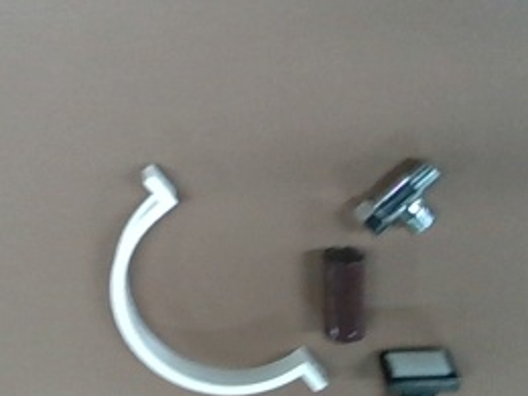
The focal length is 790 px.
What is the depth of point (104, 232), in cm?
55.3
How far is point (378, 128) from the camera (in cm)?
52.8
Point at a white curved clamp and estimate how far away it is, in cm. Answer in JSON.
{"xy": [212, 380], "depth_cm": 56.5}
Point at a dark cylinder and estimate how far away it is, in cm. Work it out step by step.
Position in the image: (344, 262)
Edges: (344, 248), (344, 342)
Size in pixels = 342 - 248 = 94 px
True size: about 6.5 cm
Depth = focal length * true size / size in pixels = 790 * 6.5 / 94 = 54.6 cm
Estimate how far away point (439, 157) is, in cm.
53.2
